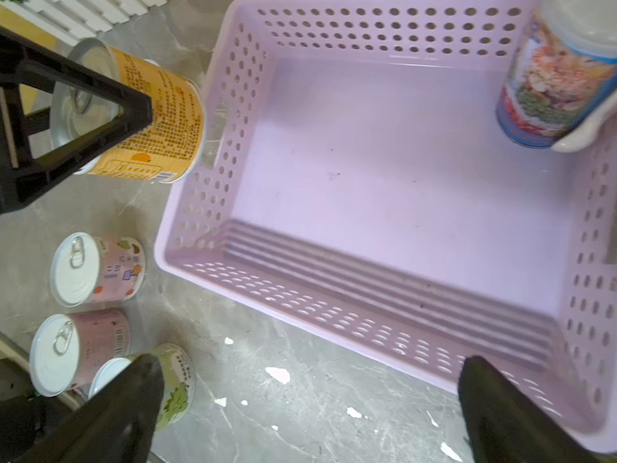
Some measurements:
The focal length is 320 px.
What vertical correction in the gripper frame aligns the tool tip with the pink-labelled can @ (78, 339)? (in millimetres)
Down by 187 mm.

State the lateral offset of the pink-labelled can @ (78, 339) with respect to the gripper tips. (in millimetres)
Left by 233 mm.

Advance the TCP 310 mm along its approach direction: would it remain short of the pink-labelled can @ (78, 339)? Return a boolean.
False

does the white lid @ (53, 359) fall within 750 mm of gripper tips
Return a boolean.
True

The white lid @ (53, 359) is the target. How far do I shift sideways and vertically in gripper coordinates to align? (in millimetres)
Left by 264 mm, down by 210 mm.

